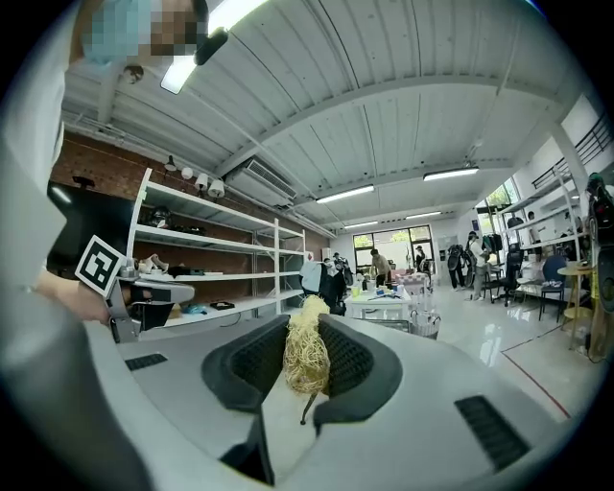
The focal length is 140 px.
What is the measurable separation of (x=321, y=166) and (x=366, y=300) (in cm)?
235.3

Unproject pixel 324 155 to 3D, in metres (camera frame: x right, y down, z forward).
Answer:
(0.346, -1.469, 2.228)

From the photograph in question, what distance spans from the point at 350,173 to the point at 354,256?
3.95m

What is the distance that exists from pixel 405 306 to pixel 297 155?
8.227 feet

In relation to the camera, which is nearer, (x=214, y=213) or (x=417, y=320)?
(x=417, y=320)

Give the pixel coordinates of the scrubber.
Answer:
[307, 351]

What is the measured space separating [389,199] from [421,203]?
3.872ft

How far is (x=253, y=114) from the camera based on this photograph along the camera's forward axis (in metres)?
1.39

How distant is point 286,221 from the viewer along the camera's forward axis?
12.984ft

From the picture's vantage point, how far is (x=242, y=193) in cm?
261.8

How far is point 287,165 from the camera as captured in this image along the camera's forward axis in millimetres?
2444

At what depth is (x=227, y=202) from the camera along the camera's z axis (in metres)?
2.43

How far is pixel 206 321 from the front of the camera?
70.50 inches

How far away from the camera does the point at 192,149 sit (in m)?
1.70

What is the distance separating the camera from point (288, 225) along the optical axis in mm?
4008

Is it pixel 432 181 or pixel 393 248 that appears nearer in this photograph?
pixel 432 181

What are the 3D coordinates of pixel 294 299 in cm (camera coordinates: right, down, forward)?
(-24.6, 136.9, 329.3)

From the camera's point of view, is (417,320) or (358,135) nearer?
(417,320)
